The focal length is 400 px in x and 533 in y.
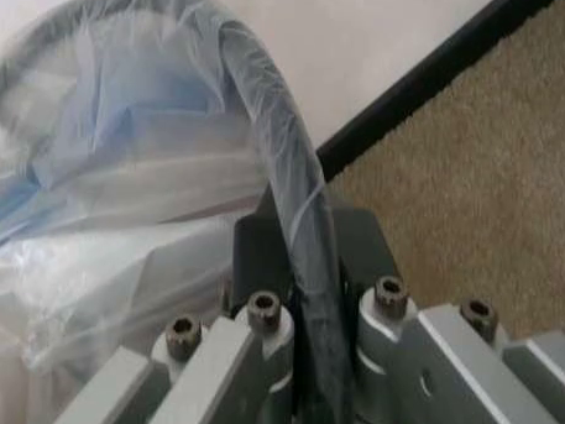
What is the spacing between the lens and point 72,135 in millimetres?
159

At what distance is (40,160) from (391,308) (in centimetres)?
14.7

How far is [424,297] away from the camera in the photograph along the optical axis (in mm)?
466

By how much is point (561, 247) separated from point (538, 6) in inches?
8.54

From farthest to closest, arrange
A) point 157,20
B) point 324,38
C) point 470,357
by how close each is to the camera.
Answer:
1. point 324,38
2. point 157,20
3. point 470,357

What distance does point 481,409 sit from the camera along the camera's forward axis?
6.6 centimetres

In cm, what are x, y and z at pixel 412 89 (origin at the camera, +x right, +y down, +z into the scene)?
(16.3, -11.6, 51.8)

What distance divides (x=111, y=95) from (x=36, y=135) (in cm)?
3.8

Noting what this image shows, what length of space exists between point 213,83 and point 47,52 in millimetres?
75

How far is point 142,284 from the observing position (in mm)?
149

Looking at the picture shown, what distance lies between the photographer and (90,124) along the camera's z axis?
157mm

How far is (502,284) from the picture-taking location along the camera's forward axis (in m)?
0.427

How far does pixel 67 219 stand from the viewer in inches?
6.19

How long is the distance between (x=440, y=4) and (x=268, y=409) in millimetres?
457

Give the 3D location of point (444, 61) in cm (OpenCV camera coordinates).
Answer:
(19.6, -13.8, 50.1)

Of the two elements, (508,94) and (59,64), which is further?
(508,94)

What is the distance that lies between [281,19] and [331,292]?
1.196 ft

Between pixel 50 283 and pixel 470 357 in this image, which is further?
pixel 50 283

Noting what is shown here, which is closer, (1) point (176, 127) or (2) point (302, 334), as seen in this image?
(2) point (302, 334)

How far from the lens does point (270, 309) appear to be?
87mm

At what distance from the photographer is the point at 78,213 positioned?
0.517 feet

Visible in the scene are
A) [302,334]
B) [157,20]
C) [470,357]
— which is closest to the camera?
[470,357]

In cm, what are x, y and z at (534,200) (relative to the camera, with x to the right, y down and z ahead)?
(26.0, -0.9, 43.4)
